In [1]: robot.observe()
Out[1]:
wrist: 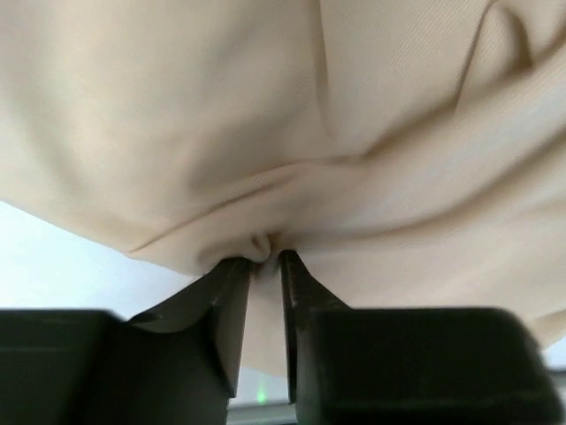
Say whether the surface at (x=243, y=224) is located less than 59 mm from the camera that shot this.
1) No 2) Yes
1)
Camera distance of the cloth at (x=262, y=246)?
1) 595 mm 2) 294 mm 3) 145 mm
3)
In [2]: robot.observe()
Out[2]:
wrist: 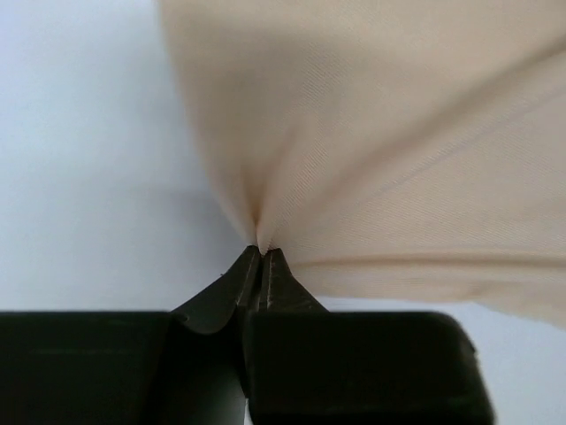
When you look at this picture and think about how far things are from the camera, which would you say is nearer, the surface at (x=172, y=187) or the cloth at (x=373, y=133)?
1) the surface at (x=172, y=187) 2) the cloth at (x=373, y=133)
2)
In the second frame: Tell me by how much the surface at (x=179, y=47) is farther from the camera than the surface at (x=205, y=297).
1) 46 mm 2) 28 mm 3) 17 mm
1)
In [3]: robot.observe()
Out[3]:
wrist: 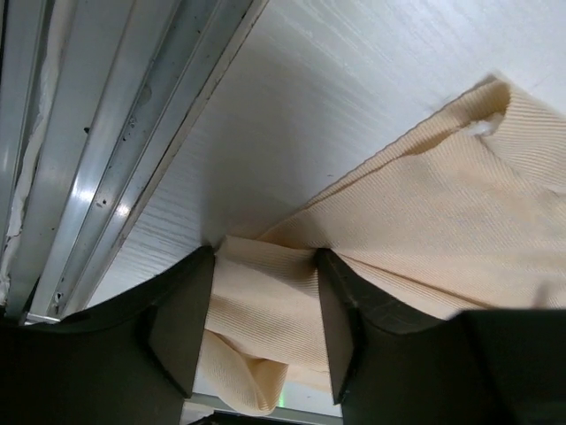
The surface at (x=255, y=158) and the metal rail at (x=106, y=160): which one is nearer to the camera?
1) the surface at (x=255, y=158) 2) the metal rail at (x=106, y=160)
1)
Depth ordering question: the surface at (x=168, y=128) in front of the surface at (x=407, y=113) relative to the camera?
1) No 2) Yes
1)
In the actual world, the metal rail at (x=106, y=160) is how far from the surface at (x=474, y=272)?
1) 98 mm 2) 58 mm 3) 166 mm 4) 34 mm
3)
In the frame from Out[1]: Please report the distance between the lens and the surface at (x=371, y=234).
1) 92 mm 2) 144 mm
2)
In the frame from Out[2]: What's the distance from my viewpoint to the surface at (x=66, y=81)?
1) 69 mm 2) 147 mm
2)
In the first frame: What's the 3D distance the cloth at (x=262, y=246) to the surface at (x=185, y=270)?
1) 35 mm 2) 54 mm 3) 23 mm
1)
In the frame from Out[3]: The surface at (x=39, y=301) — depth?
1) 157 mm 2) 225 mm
2)
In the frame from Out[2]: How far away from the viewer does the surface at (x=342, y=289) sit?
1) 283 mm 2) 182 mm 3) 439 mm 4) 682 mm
2)
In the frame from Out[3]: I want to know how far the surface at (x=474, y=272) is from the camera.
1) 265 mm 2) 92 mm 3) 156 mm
3)
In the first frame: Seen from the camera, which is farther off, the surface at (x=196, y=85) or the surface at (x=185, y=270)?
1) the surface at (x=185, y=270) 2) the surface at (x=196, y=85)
1)
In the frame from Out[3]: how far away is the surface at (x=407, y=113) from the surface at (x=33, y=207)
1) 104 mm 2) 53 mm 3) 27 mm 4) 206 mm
4)
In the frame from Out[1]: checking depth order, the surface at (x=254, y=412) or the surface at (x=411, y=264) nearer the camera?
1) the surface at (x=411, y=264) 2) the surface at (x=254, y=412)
1)
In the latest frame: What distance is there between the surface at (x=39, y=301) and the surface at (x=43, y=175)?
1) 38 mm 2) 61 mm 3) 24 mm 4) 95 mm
4)
